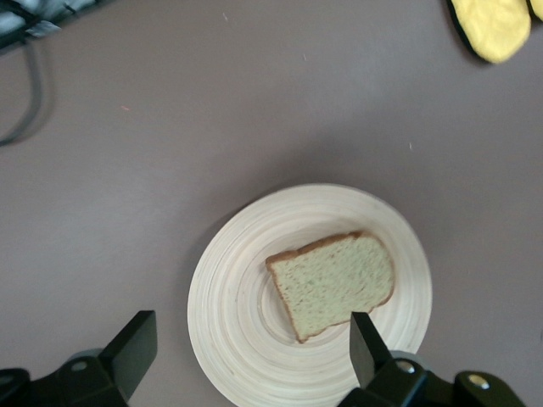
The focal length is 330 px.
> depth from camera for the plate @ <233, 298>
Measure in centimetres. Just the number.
40.5
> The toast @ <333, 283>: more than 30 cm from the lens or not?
yes
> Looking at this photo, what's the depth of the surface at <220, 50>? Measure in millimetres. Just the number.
381
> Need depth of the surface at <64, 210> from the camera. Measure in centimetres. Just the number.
37.1
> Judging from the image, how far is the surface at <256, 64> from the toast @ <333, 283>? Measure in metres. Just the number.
0.281
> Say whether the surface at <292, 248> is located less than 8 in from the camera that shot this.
no
